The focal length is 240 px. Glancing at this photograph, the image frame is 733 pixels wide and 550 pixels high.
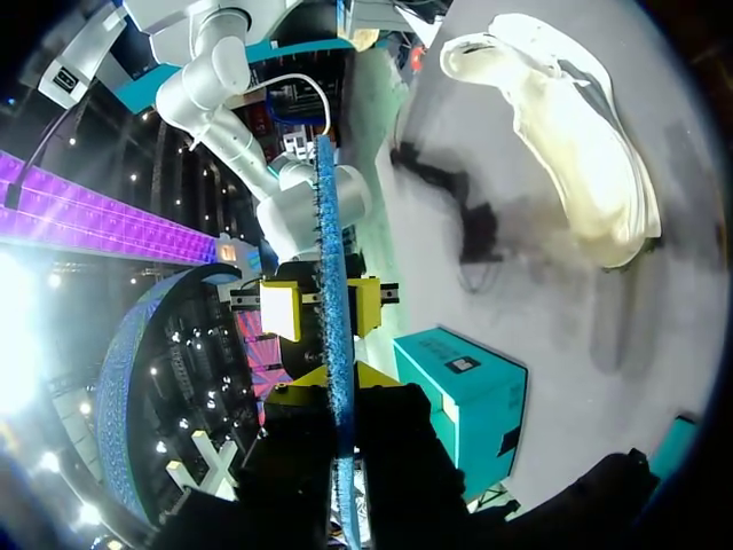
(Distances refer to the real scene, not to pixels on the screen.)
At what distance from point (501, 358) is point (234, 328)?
715.0 cm

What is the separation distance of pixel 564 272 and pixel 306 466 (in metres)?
0.327

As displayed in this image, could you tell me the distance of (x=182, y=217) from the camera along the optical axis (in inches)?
188.63

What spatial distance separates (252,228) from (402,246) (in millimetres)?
6739

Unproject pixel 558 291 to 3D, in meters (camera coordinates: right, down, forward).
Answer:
(0.262, 0.023, 0.237)

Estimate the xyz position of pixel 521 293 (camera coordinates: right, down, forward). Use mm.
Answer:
(253, 30, 314)

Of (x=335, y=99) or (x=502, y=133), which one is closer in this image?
(x=502, y=133)

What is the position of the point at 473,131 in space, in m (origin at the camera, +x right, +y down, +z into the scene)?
(0.194, -0.241, 0.323)

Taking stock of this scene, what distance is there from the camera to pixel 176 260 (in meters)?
4.368

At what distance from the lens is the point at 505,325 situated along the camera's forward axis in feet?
1.192

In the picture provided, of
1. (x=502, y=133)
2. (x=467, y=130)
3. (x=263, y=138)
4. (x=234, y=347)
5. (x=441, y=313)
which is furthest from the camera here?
(x=234, y=347)

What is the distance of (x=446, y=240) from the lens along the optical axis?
1.736 ft

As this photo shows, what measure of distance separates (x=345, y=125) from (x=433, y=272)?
4.793m

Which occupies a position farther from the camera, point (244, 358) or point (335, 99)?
point (244, 358)

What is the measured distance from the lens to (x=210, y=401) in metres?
4.655

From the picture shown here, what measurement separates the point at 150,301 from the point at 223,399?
327.6cm

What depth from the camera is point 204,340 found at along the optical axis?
16.746ft

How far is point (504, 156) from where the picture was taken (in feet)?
0.913

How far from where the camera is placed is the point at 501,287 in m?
0.365

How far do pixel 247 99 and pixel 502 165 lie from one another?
20.500ft

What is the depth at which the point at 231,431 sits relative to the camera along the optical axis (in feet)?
16.355

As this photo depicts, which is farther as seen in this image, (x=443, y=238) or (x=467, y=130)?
(x=443, y=238)

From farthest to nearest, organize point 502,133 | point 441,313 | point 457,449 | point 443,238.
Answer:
point 441,313, point 443,238, point 457,449, point 502,133
